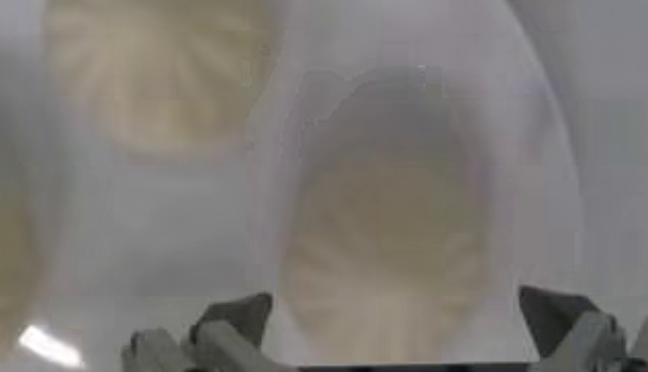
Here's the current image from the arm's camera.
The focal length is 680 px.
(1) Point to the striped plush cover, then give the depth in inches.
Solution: I can't find the striped plush cover in this picture.
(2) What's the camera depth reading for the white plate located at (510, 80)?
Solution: 10.3 inches
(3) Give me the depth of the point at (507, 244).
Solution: 10.7 inches
